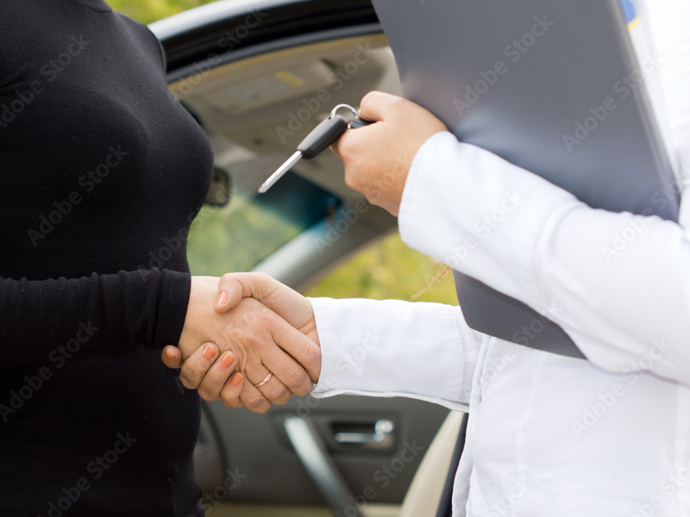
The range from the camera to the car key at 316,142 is 1000 millimeters.
